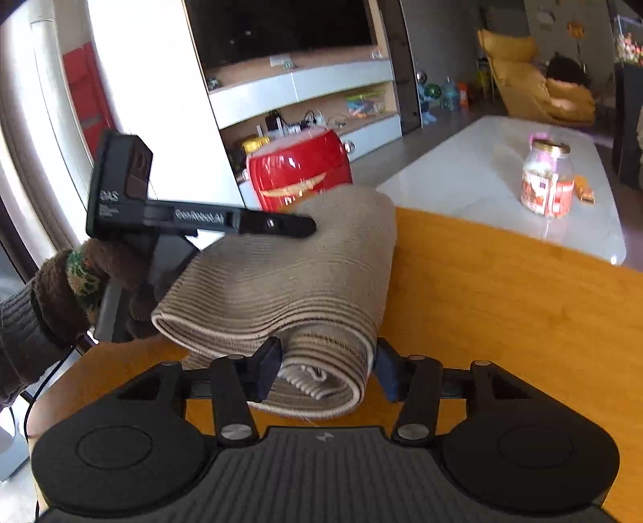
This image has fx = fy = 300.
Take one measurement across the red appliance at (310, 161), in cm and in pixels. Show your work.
Real span ~ 24.3 cm
Endpoints: (251, 183), (345, 149)
Apparent span = sqrt((345 - 251)**2 + (183 - 149)**2) = 100 px
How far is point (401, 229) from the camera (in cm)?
32.5
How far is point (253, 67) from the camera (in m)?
1.484
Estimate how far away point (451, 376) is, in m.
0.090
